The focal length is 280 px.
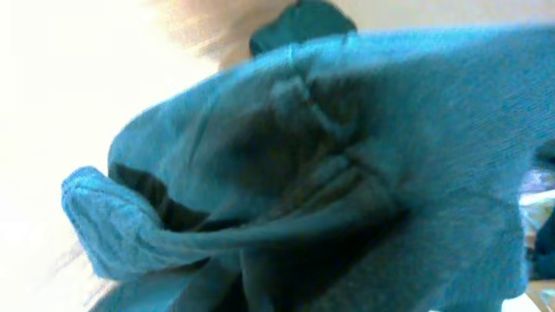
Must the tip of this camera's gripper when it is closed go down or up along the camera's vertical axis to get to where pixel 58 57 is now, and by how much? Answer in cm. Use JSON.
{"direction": "up", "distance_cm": 15.7}

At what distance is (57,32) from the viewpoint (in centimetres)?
35.7

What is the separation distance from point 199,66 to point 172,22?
3.48 inches

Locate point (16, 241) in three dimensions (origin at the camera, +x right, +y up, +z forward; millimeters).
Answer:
(-247, -80, 264)

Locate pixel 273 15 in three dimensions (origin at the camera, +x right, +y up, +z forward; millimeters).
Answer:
(-8, 289, 571)

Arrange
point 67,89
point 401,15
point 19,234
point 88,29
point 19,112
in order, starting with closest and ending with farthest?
1. point 19,234
2. point 19,112
3. point 67,89
4. point 88,29
5. point 401,15

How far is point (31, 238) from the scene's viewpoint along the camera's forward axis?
0.27 metres

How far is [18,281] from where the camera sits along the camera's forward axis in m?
0.25

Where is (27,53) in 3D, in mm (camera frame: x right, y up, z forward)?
(-298, 123, 331)

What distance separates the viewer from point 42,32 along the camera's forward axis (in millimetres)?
348

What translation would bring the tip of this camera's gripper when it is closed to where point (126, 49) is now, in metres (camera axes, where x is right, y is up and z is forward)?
(-0.212, 0.184, 0.296)

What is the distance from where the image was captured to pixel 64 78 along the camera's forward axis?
33.9 centimetres

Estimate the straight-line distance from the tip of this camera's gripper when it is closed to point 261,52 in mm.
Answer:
391

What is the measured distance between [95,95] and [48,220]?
0.514 ft

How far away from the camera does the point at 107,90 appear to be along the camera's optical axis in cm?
35.8

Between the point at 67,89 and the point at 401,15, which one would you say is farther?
the point at 401,15

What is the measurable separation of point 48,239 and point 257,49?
35.4 centimetres

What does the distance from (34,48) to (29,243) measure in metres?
0.23

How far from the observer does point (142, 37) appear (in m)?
0.41

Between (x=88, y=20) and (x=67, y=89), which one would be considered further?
(x=88, y=20)

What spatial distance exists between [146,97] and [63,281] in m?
0.23

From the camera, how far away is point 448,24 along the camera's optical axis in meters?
0.54

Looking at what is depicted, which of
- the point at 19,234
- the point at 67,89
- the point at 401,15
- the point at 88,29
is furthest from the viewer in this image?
the point at 401,15

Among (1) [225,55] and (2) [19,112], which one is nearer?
(2) [19,112]

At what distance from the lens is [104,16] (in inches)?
15.57

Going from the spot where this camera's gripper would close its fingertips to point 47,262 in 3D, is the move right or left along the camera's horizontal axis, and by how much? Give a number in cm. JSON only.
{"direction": "left", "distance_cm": 22.1}

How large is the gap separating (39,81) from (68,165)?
0.11 meters
